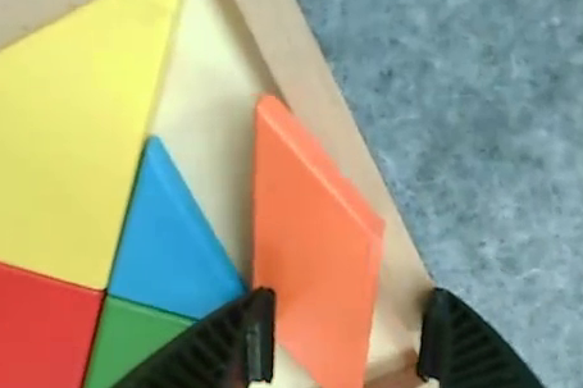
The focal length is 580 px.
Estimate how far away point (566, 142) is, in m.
0.119
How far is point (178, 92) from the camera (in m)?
0.111
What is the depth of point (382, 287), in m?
0.126
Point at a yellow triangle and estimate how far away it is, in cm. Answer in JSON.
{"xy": [41, 133], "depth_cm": 10.7}
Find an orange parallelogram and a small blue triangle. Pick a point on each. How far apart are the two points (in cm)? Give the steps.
Orange parallelogram: at (317, 250), depth: about 11.6 cm
Small blue triangle: at (174, 245), depth: about 11.7 cm
Difference in the image plane: about 2.9 cm
Depth difference = 11.7 - 11.6 = 0.1 cm
Distance = sqrt(difference in the image plane^2 + depth difference^2) = sqrt(2.9^2 + 0.1^2) = 2.9 cm
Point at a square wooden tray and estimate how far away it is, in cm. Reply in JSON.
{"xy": [292, 39], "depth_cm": 10.4}
